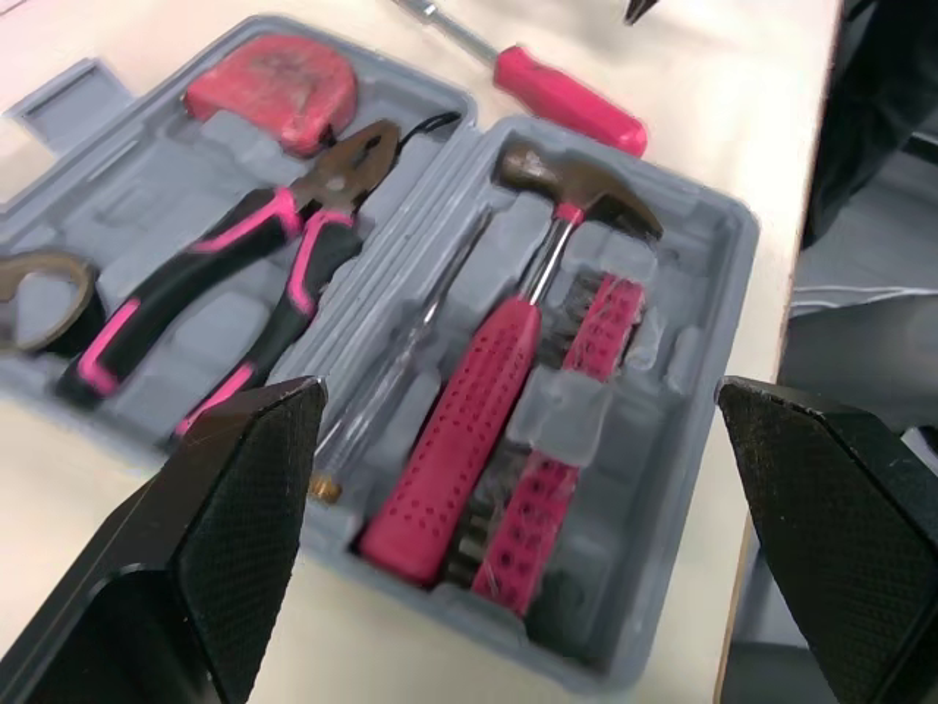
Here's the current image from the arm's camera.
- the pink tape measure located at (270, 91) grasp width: 6 centimetres
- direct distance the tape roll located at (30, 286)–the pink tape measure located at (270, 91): 12 centimetres
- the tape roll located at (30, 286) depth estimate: 19 centimetres
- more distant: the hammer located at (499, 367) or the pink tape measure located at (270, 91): the pink tape measure
